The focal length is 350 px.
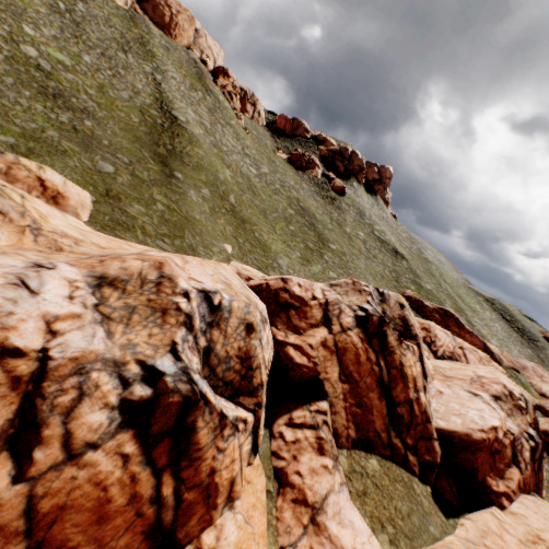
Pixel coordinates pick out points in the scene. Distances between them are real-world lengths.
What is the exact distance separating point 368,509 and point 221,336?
12.4 metres

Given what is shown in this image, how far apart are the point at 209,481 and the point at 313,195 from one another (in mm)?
50417

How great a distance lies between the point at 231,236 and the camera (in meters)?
31.0

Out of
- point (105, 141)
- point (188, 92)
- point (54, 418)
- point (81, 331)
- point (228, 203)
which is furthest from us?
point (188, 92)

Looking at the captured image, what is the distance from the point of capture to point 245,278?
2735 cm

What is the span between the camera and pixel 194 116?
4360 centimetres

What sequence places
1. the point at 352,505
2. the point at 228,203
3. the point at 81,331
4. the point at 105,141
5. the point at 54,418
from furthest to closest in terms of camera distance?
the point at 228,203 → the point at 105,141 → the point at 352,505 → the point at 81,331 → the point at 54,418

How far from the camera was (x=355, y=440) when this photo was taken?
2033 centimetres

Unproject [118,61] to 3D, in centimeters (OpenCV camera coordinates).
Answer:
(-1654, -2281, 3965)

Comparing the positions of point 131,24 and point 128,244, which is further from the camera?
point 131,24

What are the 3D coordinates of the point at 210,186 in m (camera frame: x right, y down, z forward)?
(-5.95, -8.37, 34.21)

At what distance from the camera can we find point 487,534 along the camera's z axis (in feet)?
64.3

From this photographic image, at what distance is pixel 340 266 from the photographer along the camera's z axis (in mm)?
41255

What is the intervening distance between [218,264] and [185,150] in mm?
21820

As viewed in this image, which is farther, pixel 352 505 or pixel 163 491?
pixel 352 505

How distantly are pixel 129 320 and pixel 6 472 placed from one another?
458 cm

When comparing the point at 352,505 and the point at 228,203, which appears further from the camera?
the point at 228,203

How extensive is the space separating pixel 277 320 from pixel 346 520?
10.7 metres

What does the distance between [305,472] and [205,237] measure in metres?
18.3

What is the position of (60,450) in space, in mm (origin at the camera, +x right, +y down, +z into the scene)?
(-5121, 4251, 8776)

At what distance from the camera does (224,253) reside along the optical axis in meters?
28.4

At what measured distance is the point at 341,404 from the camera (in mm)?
20273

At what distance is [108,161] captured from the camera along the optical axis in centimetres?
2733
